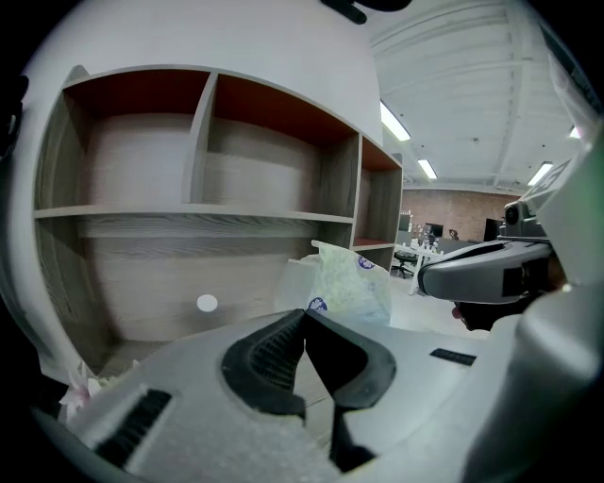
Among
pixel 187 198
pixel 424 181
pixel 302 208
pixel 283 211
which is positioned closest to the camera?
pixel 187 198

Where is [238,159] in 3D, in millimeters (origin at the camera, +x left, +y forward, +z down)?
(140, 268, -176)

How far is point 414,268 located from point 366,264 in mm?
3700

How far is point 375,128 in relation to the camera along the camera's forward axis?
19.07 inches

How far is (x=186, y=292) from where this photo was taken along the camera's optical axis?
25.5 centimetres

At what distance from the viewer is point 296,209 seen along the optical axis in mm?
368

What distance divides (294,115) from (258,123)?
90mm

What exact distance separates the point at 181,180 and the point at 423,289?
0.392 m

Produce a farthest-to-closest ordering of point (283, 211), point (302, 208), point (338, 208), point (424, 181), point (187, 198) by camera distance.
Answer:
point (424, 181)
point (302, 208)
point (338, 208)
point (283, 211)
point (187, 198)

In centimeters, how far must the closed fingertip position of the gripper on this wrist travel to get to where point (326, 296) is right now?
2.3

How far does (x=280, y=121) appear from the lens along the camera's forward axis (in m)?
0.253

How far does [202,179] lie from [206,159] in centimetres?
4.7

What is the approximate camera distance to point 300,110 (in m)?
0.215

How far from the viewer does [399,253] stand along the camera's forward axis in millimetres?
2788

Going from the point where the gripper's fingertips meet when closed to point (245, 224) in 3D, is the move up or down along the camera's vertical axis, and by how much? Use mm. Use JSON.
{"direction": "up", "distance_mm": 90}

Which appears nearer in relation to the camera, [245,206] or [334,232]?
[245,206]

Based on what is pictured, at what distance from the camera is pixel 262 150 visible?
29.1 cm

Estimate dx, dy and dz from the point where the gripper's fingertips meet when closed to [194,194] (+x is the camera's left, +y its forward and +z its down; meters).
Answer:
(0.167, 0.065, -0.121)

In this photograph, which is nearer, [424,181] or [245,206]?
[245,206]

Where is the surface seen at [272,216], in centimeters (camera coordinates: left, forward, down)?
(4.5, 20.3, -3.6)

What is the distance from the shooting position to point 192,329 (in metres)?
0.270

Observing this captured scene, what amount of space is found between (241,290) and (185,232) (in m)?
0.183

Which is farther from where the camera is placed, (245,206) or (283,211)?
(245,206)

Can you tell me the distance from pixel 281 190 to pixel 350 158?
179mm

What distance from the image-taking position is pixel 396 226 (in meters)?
0.438

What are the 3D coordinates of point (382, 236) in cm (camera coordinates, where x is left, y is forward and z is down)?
(-29.0, 48.3, -1.8)

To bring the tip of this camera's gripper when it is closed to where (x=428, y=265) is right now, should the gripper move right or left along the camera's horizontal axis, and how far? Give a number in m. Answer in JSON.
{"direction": "right", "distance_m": 0.091}
